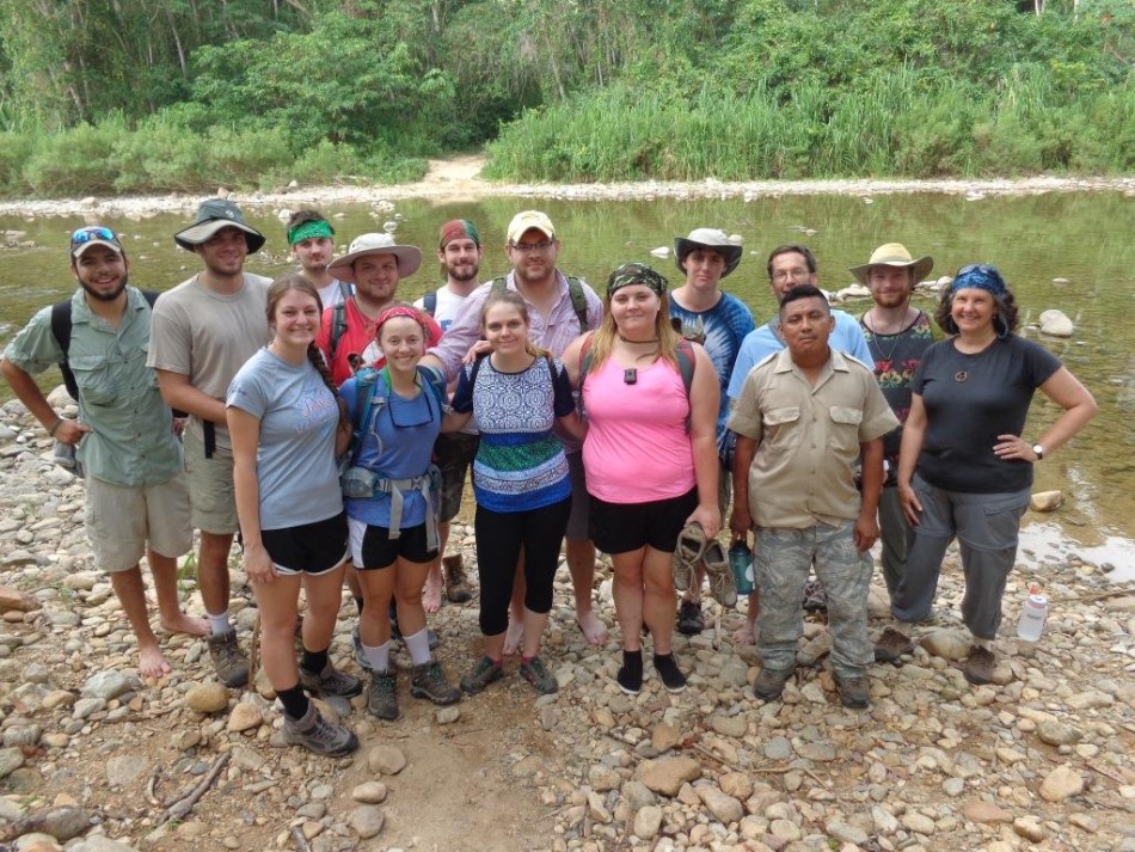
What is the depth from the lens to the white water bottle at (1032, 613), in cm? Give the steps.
Edges: (1041, 587), (1025, 642)
Real span parallel to the image plane ≈ 28.1 cm
Apparent span = √((1041 − 1025)² + (642 − 587)²) = 57 px
Focal length ≈ 790 px
Distance from the camera = focal length × real span ÷ apparent span = 790 × 28.1 ÷ 57 = 389.5 cm
